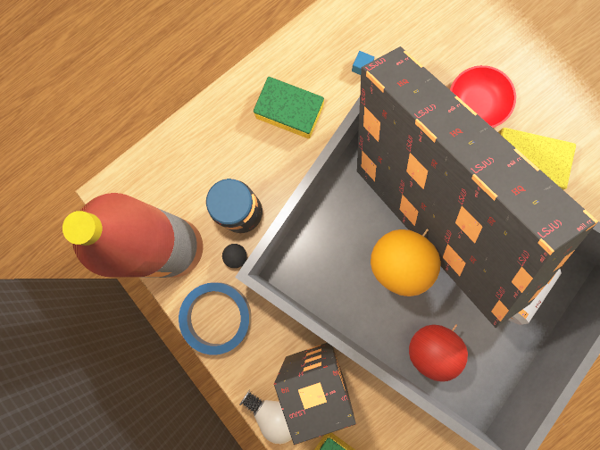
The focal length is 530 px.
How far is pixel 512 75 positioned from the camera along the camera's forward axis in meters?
0.785

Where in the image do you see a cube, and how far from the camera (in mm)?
(361, 61), 771 mm

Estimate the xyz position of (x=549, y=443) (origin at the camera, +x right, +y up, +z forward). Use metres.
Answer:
(0.623, -0.545, 1.353)

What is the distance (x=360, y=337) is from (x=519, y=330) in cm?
21.8

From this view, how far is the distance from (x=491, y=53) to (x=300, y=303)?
45.9 centimetres

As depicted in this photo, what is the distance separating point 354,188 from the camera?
775 millimetres

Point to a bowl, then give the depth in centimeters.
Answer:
(487,93), 78.0 centimeters

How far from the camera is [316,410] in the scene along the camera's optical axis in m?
0.555

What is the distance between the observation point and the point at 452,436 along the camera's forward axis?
0.739 m

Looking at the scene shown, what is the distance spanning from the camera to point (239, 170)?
0.787 meters

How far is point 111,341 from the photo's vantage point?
1.126m

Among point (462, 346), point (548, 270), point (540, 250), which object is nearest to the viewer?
point (540, 250)

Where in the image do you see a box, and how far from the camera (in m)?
(313, 394), 0.557 m

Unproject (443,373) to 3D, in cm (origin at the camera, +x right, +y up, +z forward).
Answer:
(18.0, -18.7, 67.9)

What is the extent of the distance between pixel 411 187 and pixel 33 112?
1.261m

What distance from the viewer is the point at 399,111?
0.571 metres

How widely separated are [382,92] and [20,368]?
0.652 m

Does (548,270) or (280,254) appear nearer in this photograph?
(548,270)

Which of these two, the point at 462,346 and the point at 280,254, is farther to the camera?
the point at 280,254

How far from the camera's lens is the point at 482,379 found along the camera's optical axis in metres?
0.742
